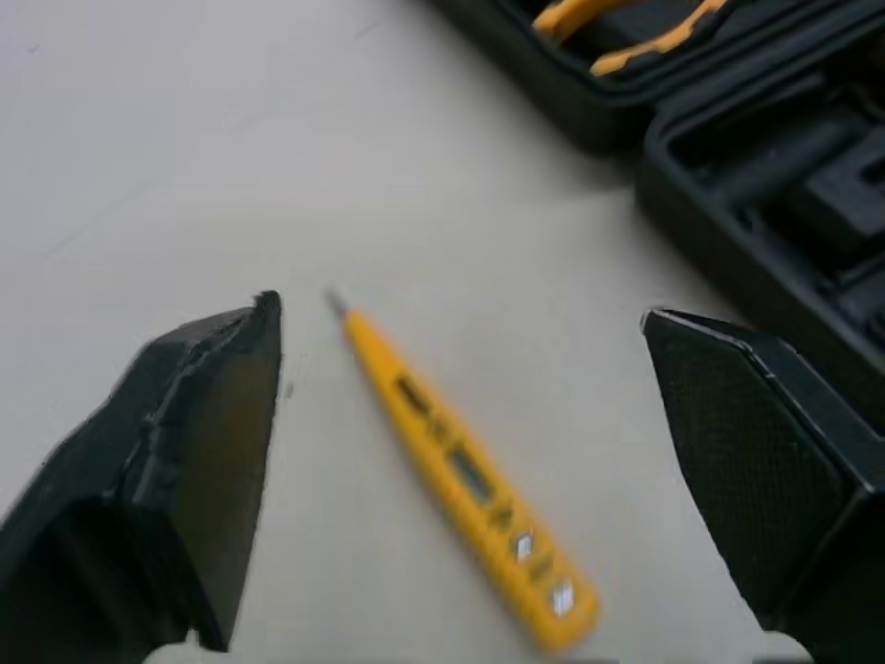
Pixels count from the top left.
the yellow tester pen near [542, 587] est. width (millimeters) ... 17
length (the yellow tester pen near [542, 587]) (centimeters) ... 10.9
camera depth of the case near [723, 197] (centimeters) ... 16.9
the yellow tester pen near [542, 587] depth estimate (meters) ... 0.130
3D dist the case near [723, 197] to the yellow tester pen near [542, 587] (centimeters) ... 12.9
